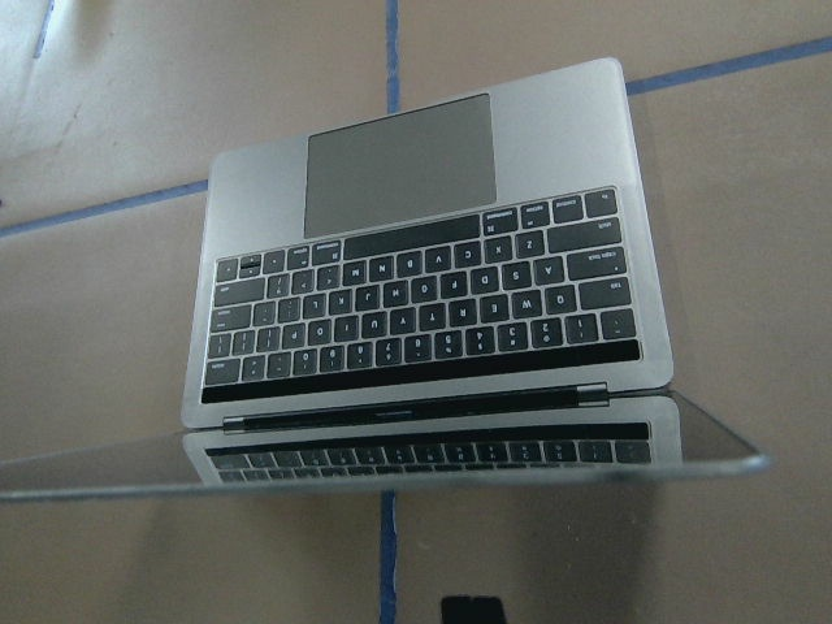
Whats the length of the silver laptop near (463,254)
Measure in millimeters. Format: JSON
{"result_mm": 303}
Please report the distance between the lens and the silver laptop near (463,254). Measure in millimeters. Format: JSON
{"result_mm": 369}
